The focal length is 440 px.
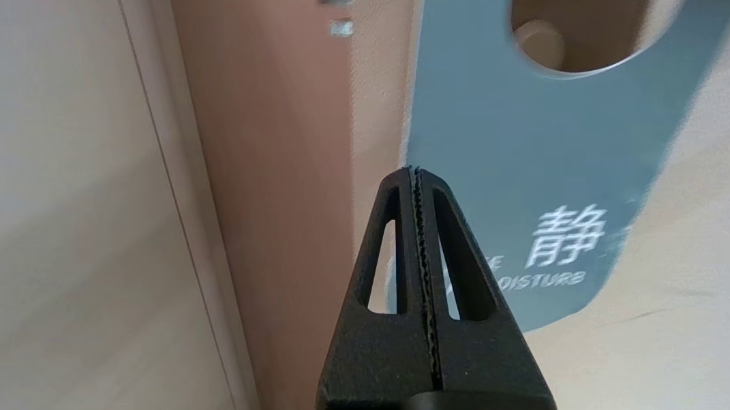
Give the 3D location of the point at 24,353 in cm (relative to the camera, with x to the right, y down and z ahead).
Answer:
(-29.4, 12.8, 37.7)

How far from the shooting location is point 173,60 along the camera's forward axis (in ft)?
1.372

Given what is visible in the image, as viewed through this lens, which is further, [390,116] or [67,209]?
[67,209]

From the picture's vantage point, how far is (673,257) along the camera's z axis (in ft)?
0.707

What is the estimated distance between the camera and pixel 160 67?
0.407m

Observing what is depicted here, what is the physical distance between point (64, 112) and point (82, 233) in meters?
0.111

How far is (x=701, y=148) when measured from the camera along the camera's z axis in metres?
0.183

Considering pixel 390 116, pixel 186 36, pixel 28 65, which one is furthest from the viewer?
pixel 186 36

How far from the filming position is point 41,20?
30.5cm

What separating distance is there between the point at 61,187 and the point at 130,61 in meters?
0.120

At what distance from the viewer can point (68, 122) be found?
0.343m

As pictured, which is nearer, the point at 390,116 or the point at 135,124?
the point at 390,116

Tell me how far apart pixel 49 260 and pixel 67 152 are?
0.313 feet

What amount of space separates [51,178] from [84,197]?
1.38 inches

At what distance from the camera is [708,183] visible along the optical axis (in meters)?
0.191

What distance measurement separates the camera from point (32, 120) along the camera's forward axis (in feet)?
1.045

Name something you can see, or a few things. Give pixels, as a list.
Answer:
- teal sign (531,157)
- door handle (541,42)

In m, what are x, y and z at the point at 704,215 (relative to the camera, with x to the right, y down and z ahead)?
(0.156, 0.005, 0.199)
